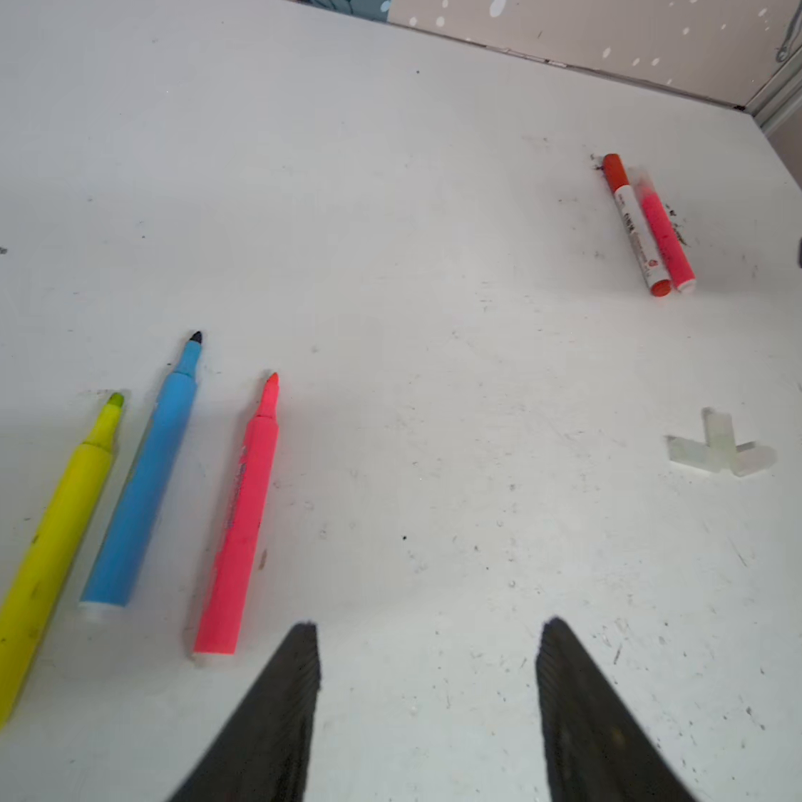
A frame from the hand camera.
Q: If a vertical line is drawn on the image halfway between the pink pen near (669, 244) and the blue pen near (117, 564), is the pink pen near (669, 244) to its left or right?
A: right
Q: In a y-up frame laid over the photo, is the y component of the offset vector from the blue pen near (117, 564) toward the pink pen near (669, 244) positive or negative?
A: positive
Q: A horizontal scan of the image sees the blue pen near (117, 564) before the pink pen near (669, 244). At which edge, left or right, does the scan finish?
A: right
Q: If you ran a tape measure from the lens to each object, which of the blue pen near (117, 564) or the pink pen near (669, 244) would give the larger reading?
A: the pink pen
